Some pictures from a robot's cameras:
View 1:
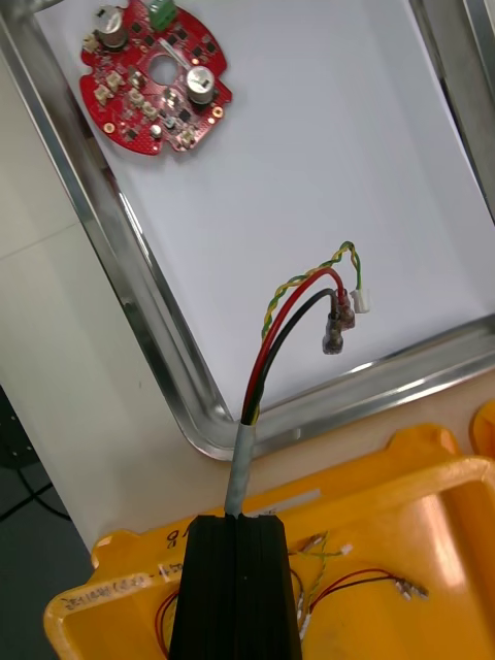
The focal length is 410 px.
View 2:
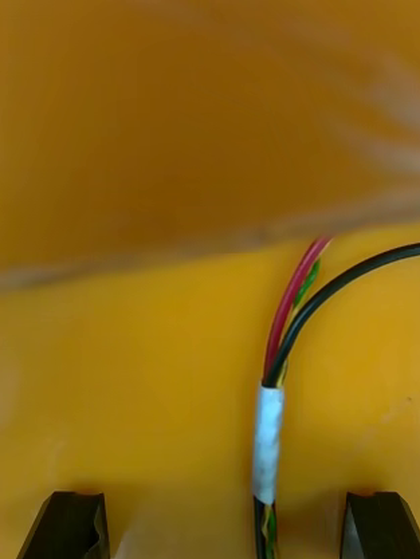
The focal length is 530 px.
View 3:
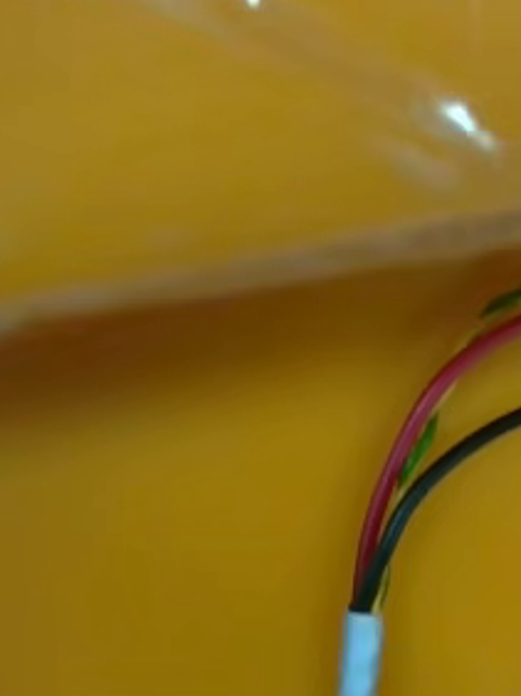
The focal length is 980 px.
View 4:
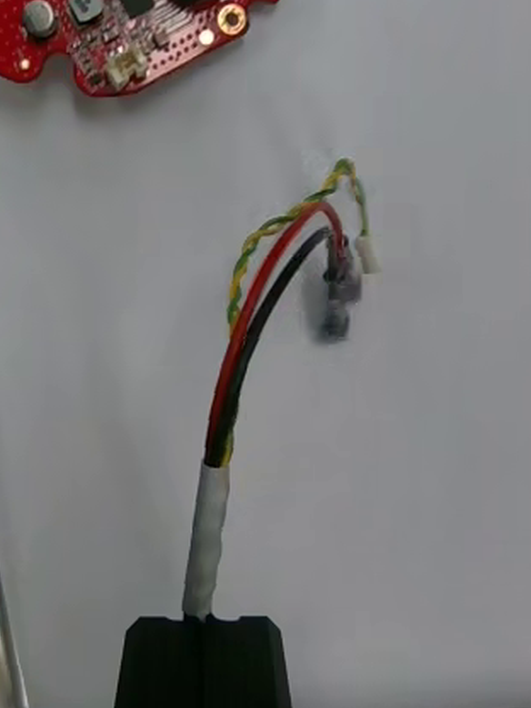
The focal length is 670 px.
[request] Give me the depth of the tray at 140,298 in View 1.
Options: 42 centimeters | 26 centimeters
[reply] 26 centimeters
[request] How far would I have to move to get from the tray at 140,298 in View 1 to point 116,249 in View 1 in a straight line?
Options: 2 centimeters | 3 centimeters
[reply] 3 centimeters
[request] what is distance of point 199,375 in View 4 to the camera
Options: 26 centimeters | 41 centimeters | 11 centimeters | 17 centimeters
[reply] 17 centimeters
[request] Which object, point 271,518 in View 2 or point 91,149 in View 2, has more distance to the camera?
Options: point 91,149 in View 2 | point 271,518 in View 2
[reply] point 271,518 in View 2
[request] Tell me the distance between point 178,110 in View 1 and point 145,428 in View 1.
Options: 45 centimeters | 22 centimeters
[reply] 22 centimeters
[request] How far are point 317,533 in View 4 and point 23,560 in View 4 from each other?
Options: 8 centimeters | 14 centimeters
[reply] 8 centimeters
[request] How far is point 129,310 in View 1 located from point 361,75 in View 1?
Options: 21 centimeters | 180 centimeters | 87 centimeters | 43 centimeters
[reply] 21 centimeters
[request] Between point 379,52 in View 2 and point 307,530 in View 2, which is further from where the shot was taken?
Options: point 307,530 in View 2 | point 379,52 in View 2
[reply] point 307,530 in View 2
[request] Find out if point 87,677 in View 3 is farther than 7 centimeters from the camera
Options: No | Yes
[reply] Yes
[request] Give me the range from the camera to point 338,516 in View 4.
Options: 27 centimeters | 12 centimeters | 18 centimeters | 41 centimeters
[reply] 18 centimeters
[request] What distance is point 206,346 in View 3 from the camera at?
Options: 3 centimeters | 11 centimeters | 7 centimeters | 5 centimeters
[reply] 11 centimeters
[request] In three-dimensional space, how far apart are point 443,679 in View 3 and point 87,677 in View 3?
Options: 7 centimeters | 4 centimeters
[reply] 4 centimeters
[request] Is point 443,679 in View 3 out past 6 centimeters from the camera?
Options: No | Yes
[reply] Yes
